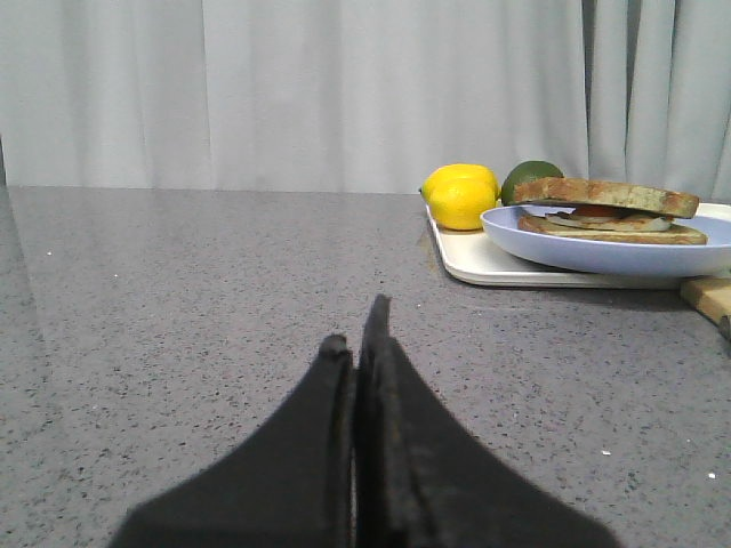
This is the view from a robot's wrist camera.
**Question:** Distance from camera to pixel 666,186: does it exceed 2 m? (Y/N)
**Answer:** N

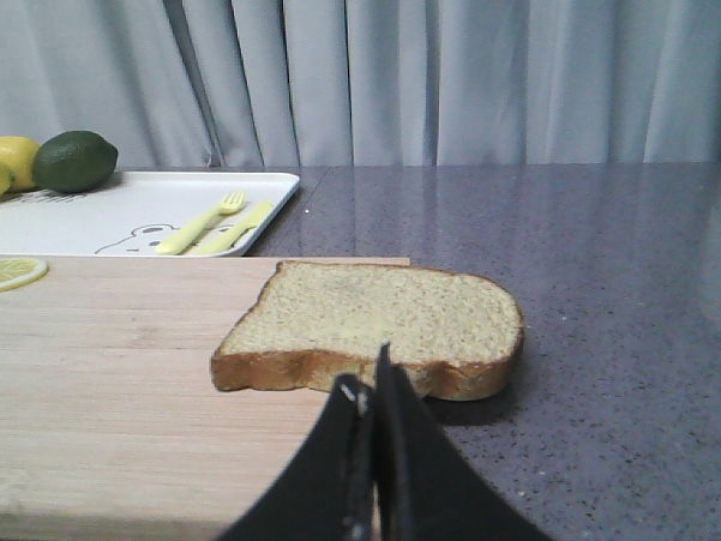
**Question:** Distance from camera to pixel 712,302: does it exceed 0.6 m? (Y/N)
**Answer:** N

